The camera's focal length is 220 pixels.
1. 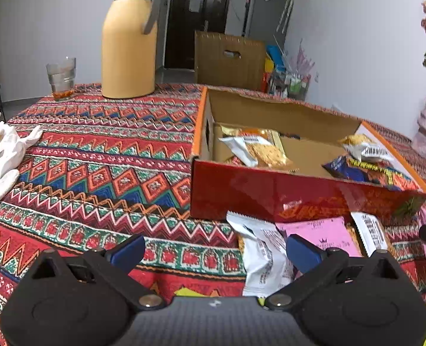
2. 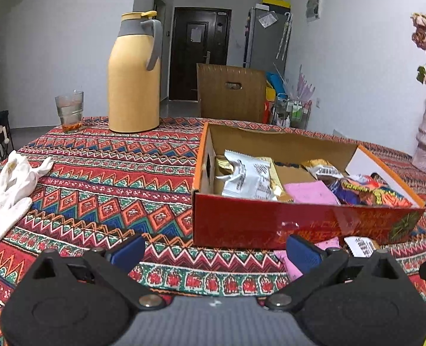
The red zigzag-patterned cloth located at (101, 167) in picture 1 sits 0.261 m from the camera.
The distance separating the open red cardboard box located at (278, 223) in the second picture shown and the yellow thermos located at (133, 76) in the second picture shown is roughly 0.450 m.
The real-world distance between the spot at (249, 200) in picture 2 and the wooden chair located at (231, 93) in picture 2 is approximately 1.033 m.
